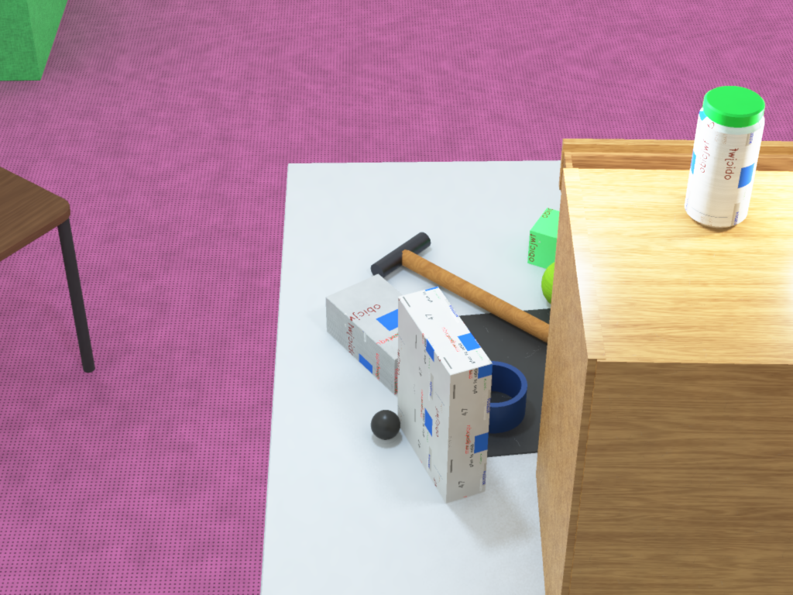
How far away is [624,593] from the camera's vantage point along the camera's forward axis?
151.0cm

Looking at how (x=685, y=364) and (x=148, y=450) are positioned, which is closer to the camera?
(x=685, y=364)

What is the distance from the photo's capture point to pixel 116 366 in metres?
3.327

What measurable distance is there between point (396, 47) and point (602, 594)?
10.518 ft

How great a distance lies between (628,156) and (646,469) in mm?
535

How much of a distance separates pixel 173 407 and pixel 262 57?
62.85 inches

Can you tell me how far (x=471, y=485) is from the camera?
1.810 m

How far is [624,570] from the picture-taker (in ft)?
4.882

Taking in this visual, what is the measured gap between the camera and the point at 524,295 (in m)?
2.142

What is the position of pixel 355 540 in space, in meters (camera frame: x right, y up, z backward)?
(-0.051, -0.300, -1.764)

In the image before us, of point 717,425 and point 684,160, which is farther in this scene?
point 684,160

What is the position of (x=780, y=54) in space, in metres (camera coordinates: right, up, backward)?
(1.207, 0.762, -4.486)

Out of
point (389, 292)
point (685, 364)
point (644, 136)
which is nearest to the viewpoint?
point (685, 364)

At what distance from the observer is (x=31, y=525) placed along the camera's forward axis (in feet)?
9.652

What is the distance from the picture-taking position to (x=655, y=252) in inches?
56.61

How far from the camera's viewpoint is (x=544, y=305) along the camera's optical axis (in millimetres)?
2124

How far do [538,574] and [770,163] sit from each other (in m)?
0.592

